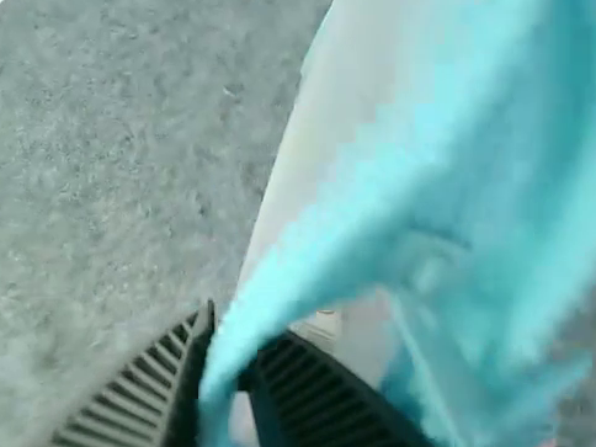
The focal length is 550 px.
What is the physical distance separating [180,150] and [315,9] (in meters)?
0.092

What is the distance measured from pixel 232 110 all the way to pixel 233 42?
0.114ft

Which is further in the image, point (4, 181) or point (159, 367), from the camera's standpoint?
point (4, 181)

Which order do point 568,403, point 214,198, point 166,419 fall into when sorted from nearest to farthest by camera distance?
point 166,419
point 568,403
point 214,198

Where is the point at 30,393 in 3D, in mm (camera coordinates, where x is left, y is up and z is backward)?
(130, -83, -266)

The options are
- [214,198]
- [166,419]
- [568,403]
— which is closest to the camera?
[166,419]

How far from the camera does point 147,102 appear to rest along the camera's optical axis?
10.95 inches

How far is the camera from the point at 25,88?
1.005 feet

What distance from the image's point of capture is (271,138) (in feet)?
0.830

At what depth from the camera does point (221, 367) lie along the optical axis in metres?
0.110

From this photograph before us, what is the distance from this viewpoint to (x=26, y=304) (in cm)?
27.7

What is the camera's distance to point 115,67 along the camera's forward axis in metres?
0.289

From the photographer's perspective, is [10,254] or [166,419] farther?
[10,254]

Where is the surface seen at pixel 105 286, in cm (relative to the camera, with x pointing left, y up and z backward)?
(9.3, -3.0, -26.5)

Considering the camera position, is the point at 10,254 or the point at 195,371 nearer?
the point at 195,371

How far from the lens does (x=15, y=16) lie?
319 mm

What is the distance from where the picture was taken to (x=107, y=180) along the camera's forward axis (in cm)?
27.6

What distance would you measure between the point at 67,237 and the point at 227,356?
19.7 cm

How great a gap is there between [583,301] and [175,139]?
18.7 cm

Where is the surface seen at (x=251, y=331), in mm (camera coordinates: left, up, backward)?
(9, -22, -111)

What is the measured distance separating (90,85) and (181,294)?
0.127 meters

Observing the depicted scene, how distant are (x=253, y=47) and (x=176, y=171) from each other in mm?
70

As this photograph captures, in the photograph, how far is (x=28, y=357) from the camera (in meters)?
0.270
